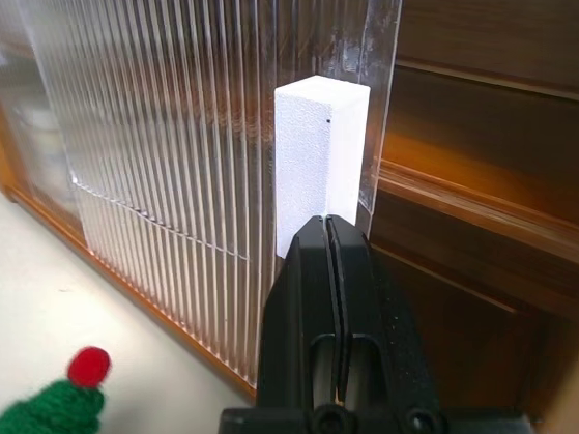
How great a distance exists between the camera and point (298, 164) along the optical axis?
0.11 metres

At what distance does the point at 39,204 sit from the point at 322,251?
1.318 feet

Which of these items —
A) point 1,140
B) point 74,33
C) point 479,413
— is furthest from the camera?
point 1,140

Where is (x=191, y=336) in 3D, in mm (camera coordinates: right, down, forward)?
(-68, 82, 281)

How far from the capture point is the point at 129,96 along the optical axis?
0.685ft

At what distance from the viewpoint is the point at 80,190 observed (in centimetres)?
30.0

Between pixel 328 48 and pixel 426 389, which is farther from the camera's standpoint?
pixel 328 48

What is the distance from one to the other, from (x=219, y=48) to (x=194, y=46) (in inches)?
0.59

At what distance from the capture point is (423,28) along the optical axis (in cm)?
11.9

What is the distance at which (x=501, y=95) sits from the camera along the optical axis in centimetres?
11.5

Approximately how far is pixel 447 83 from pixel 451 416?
0.10 metres

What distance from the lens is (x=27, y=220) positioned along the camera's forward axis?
0.42 meters

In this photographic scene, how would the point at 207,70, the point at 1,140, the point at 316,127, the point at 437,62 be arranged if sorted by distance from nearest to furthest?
1. the point at 316,127
2. the point at 437,62
3. the point at 207,70
4. the point at 1,140

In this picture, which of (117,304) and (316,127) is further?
(117,304)

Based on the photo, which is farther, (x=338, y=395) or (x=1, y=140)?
(x=1, y=140)

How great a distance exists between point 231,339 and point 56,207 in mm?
233

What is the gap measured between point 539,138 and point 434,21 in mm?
45

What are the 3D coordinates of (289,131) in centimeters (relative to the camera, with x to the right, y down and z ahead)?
(0.0, -2.2, 10.4)

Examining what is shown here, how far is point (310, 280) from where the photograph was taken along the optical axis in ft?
0.27

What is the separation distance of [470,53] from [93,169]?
0.24 meters

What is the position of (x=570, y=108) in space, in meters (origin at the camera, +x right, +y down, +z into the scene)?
(0.075, -0.029, 0.106)

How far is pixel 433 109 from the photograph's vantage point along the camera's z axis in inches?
4.93

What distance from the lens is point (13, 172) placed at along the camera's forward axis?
0.41 metres
